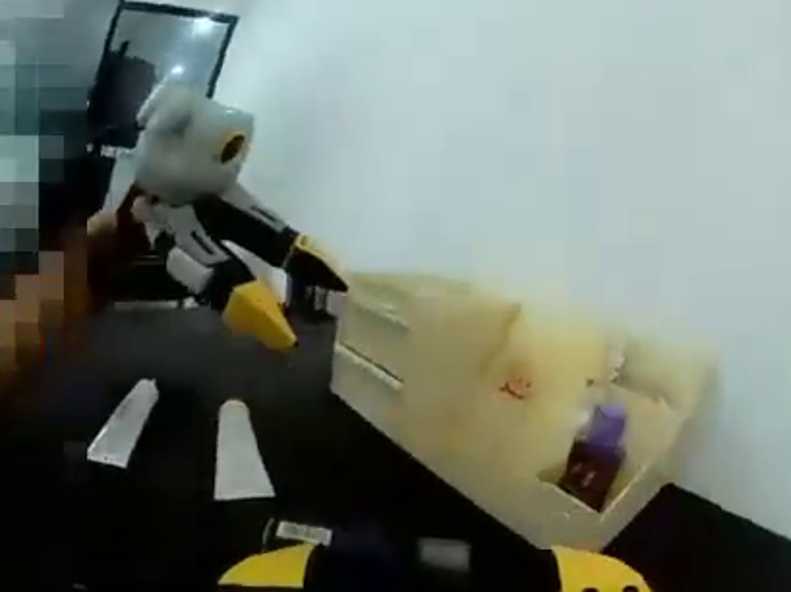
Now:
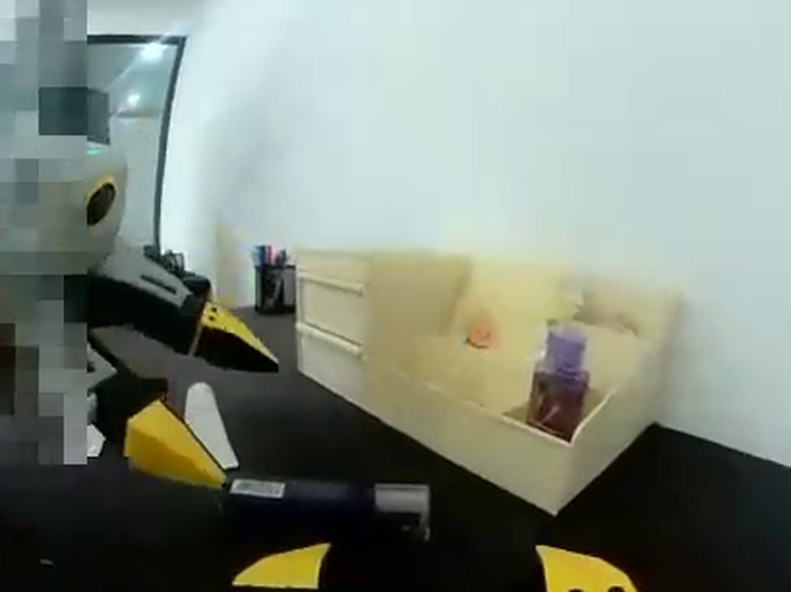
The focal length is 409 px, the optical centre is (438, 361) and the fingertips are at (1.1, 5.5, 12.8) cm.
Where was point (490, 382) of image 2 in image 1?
[526, 435]
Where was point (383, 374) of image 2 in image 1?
[421, 413]
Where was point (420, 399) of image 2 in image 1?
[457, 444]
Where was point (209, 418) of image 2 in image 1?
[244, 441]
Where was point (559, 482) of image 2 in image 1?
[588, 546]
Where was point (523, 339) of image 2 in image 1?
[562, 395]
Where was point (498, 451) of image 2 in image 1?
[531, 510]
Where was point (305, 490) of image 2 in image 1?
[351, 538]
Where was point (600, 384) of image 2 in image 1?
[634, 457]
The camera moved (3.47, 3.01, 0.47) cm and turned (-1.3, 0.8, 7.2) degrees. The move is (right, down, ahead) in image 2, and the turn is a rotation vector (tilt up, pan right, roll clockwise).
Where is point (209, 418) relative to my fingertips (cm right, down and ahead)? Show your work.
In image 1: (244, 441)
Lens distortion: too large to triangulate
Depth by eye ≈ 29.9 cm
Right of the camera ≈ -19.0 cm
Down from the camera ≈ 4.7 cm
Offset = (right, down, depth) − fingertips = (-19.0, 4.7, 29.9) − (1.1, 5.5, 12.8) = (-20.1, -0.8, 17.1) cm
Between the fingers? no
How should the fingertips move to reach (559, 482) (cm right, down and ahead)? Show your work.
In image 1: (588, 546)
Lens distortion: too large to triangulate
Depth by eye ≈ 23.9 cm
Right of the camera ≈ 7.6 cm
Down from the camera ≈ 7.5 cm
Offset = (right, down, depth) − fingertips = (7.6, 7.5, 23.9) − (1.1, 5.5, 12.8) = (6.5, 2.0, 11.1) cm
Between the fingers? no
